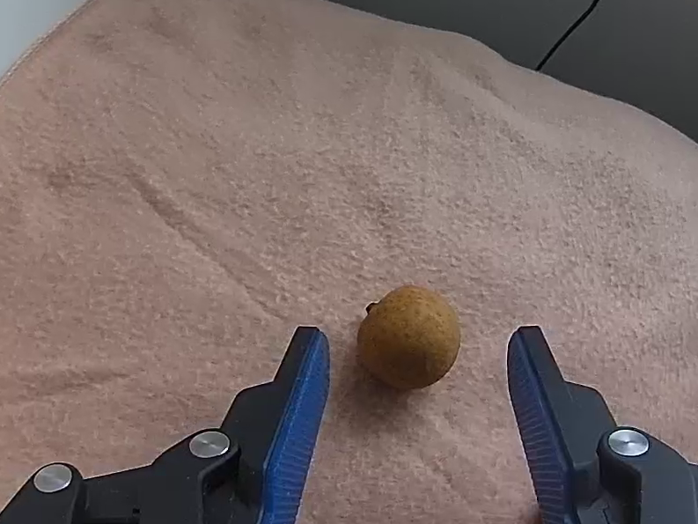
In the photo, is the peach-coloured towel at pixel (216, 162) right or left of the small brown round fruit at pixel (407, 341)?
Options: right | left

left

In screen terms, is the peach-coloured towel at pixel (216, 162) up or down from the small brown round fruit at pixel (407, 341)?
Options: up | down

up

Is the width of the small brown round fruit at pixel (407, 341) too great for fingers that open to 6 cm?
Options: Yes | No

No

